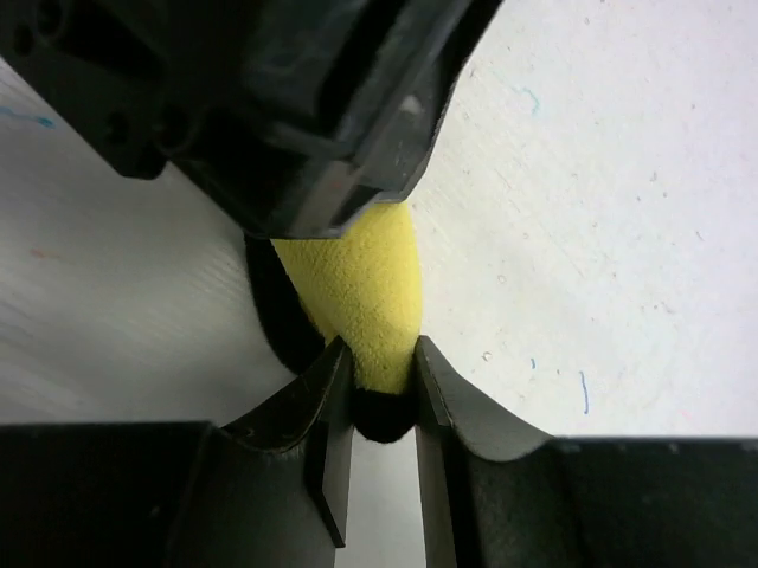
Prompt: Compared with the yellow towel at (357, 281), is the blue fleck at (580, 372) on the right or the left in the picture?
1. right 2. left
Response: 1

Prompt: in the photo, does the blue fleck have to go down or up to get to the yellow towel at (357, 281)?
1. up 2. down
Response: 1

Prompt: Compared with the blue fleck, is the yellow towel at (357, 281) farther from the camera or closer to it?
1. closer 2. farther
Response: 1

